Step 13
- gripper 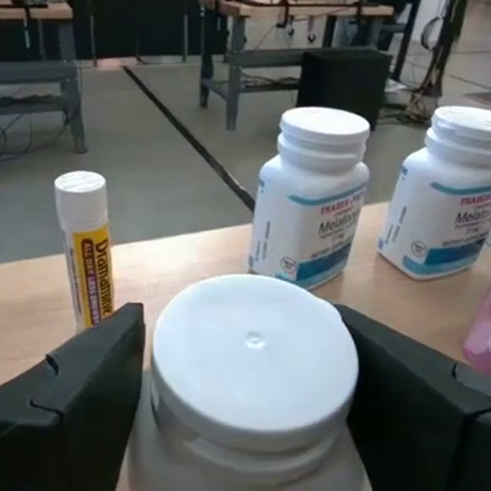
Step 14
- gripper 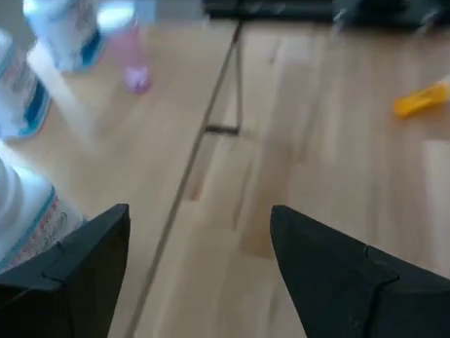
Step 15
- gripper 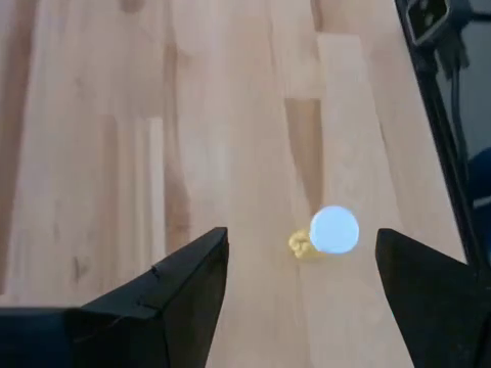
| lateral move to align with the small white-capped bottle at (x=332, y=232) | 1.8 cm to the right |
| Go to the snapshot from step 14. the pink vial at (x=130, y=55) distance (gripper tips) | 16.2 cm |
